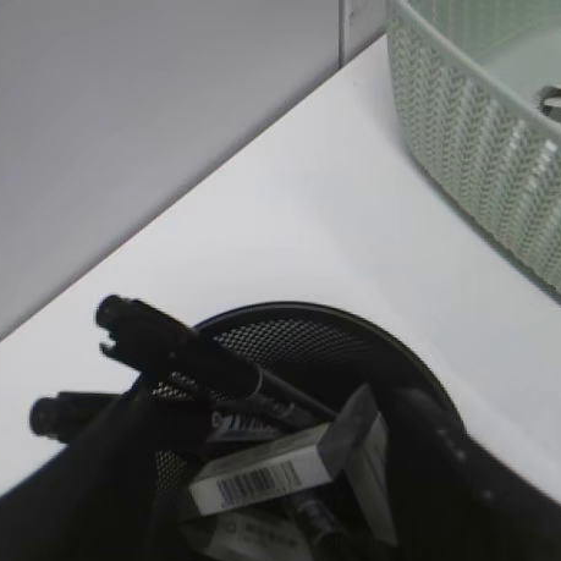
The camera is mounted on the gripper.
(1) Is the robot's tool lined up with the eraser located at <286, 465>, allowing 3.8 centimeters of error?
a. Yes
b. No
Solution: a
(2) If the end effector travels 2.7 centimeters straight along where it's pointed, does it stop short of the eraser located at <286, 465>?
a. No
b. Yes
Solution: a
